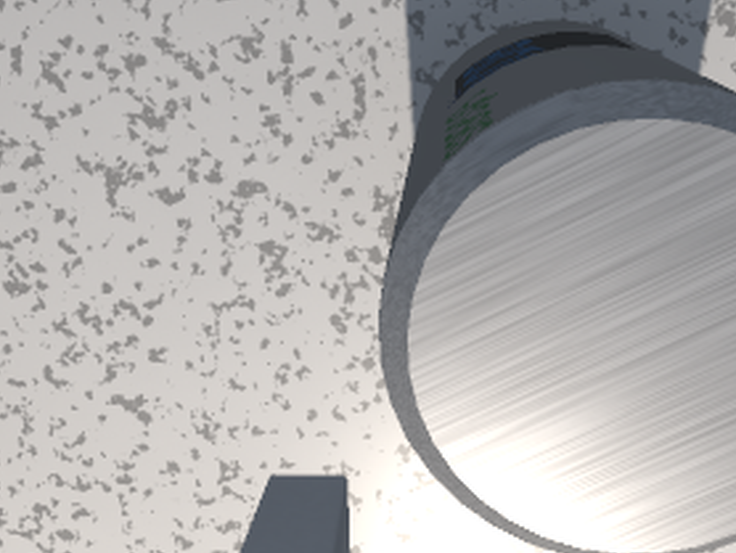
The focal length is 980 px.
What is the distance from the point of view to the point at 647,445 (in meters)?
0.127

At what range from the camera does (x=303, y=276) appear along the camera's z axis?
0.253 meters

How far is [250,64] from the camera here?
237 millimetres

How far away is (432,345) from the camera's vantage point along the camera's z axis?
125 mm

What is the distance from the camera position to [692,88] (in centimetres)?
11.5

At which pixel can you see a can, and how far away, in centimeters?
[628, 300], 12.1 centimeters
